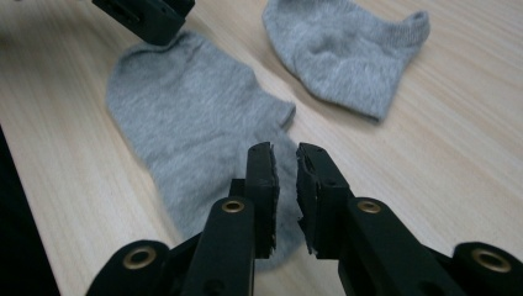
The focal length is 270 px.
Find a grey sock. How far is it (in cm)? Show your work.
Location: (347, 51)
Edges: (274, 47), (405, 66)
Span in pixels = √((405 - 274)² + (66 - 47)²) = 132 px
Real span ≈ 7.8 cm
Distance from the camera = focal length × real span / span in pixels = 270 × 7.8 / 132 = 16.0 cm
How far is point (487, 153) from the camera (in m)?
0.140
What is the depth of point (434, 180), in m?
0.134
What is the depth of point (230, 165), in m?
0.130
